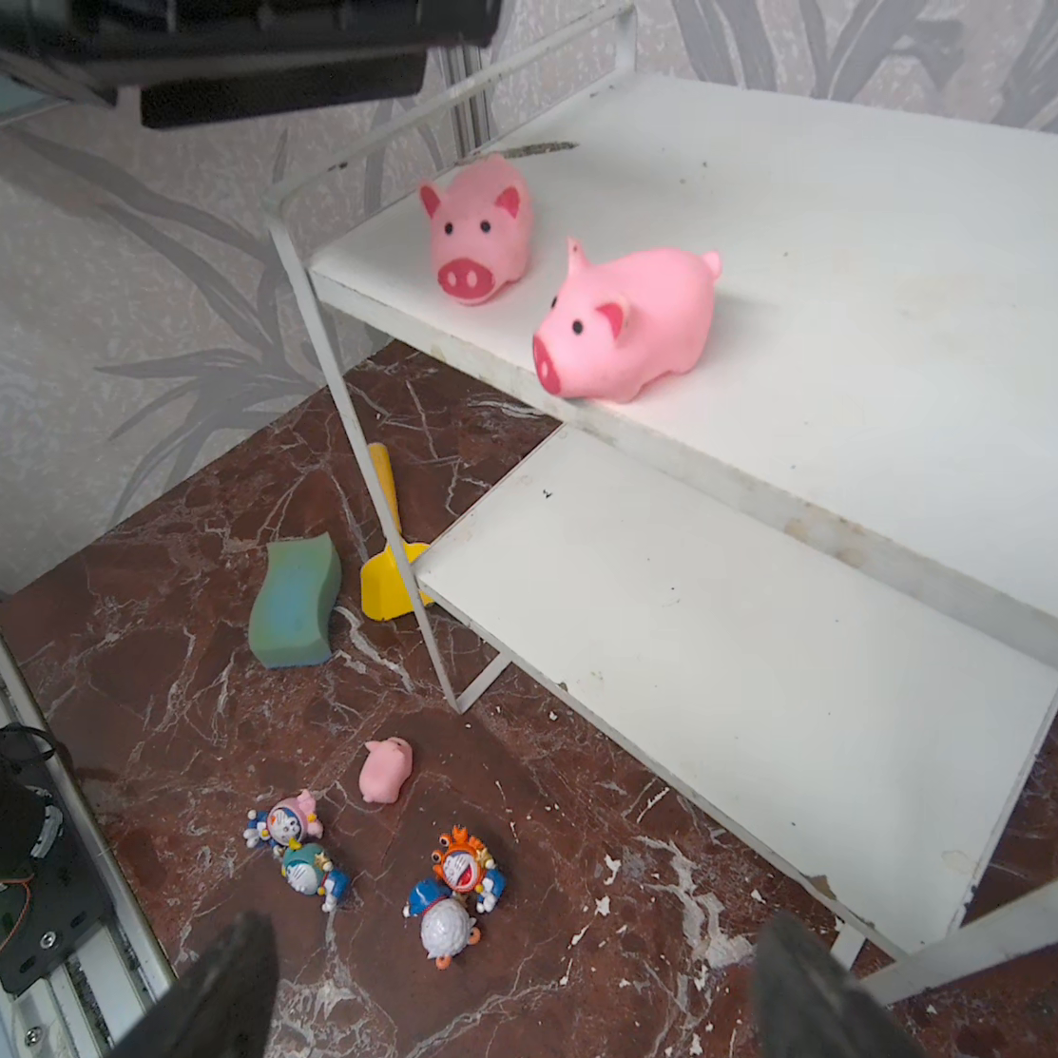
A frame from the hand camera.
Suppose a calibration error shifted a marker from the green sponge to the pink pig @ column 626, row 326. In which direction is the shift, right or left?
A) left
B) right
B
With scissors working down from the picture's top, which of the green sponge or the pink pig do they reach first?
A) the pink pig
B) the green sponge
A
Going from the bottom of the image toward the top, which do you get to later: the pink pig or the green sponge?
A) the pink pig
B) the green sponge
A
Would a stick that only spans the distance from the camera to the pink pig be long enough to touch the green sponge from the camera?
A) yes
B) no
B
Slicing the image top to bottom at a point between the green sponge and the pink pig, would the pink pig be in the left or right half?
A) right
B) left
A
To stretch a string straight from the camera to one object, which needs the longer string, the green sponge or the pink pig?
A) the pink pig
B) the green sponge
B
